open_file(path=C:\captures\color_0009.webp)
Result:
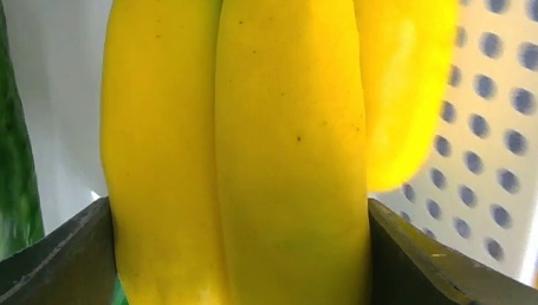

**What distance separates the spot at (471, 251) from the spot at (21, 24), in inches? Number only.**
7.1

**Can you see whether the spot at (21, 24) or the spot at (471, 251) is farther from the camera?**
spot at (471, 251)

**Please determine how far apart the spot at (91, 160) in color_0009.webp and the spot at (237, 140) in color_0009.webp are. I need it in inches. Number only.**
3.6

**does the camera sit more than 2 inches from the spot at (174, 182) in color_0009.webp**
Yep

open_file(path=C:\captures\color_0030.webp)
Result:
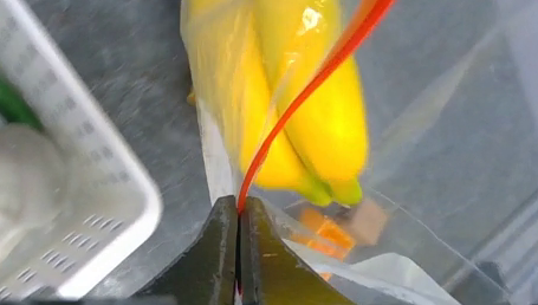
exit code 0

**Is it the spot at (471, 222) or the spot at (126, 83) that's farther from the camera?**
spot at (471, 222)

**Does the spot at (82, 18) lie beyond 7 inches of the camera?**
Yep

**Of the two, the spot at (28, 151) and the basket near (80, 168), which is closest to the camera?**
spot at (28, 151)

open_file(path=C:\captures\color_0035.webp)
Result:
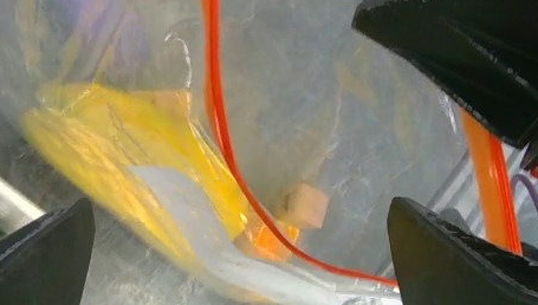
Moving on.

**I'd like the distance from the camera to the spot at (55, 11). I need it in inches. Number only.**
14.5

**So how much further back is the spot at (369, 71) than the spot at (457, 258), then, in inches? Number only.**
16.9

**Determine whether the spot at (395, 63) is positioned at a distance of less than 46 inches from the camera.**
Yep

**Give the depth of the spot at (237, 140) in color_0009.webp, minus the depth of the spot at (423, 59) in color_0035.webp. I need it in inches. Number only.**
-3.3

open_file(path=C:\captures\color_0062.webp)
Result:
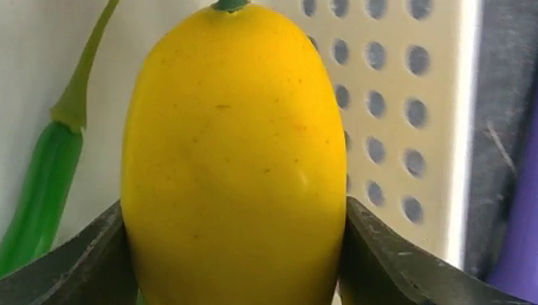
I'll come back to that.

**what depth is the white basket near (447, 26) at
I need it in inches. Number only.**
5.1

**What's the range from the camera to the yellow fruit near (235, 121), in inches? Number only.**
4.1

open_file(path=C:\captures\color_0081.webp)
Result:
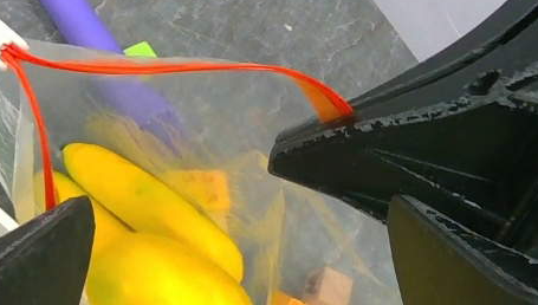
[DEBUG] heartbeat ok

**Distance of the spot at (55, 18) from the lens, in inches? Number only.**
16.0

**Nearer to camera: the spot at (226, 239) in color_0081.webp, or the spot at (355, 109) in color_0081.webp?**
spot at (355, 109) in color_0081.webp

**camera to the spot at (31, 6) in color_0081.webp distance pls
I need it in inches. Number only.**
16.5

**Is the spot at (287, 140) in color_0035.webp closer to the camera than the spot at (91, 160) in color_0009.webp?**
Nope

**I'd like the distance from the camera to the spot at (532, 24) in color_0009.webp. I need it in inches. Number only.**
6.1

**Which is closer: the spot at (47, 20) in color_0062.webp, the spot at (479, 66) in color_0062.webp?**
spot at (47, 20) in color_0062.webp

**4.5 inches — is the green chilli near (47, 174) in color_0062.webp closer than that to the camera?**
Nope

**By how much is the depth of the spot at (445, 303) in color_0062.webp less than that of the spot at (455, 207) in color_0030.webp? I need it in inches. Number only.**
17.0

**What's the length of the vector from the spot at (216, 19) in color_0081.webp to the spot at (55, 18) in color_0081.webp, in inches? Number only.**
6.3

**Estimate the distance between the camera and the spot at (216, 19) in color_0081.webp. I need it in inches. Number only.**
20.1

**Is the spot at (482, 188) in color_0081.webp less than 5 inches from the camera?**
Nope

